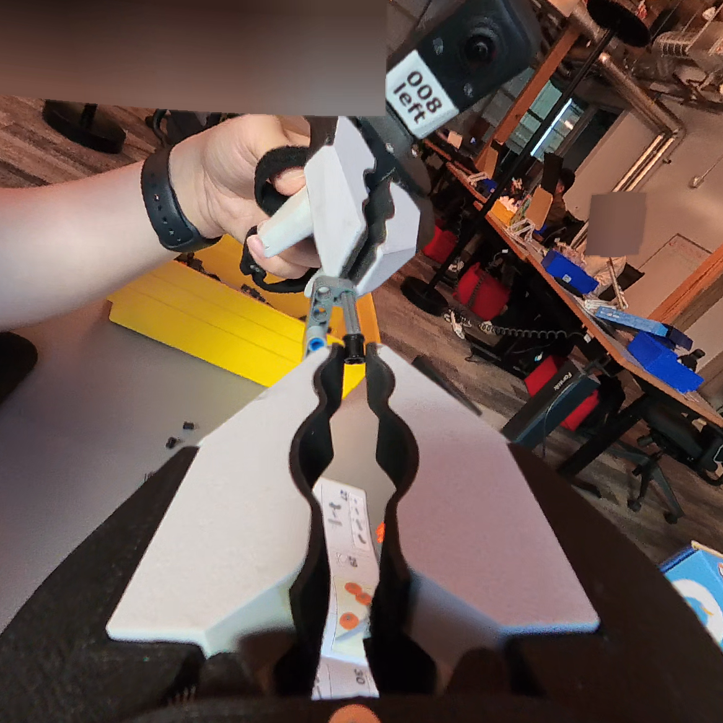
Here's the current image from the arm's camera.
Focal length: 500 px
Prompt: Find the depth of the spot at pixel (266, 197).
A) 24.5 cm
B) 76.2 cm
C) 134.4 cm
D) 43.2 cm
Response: A

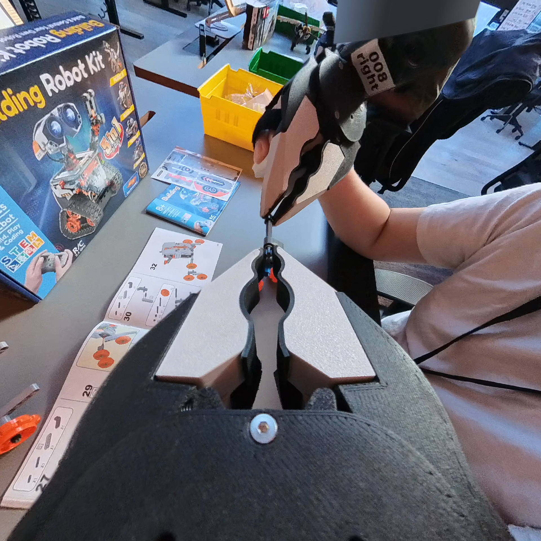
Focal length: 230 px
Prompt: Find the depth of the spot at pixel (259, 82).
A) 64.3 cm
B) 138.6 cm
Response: A

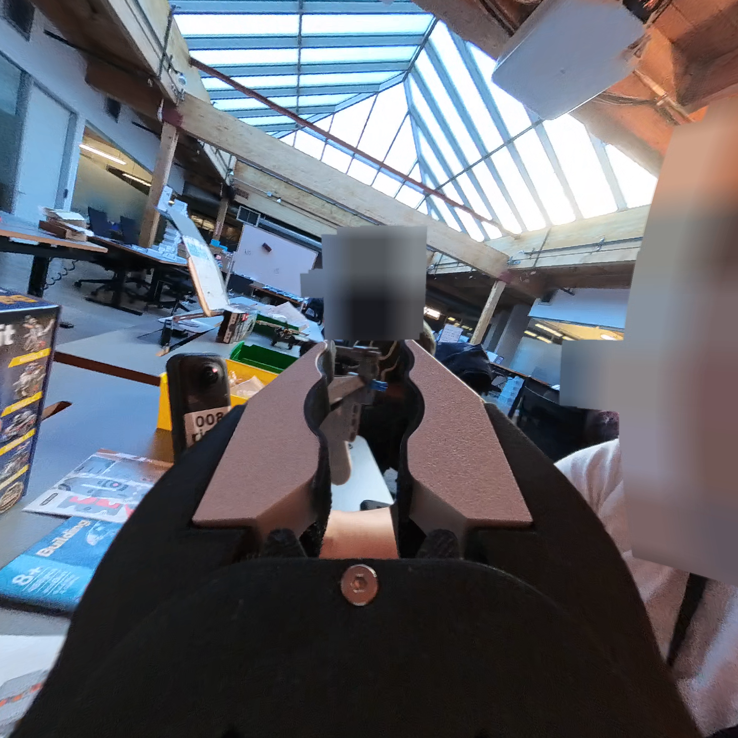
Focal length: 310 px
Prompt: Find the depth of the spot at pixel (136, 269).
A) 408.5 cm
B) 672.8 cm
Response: A

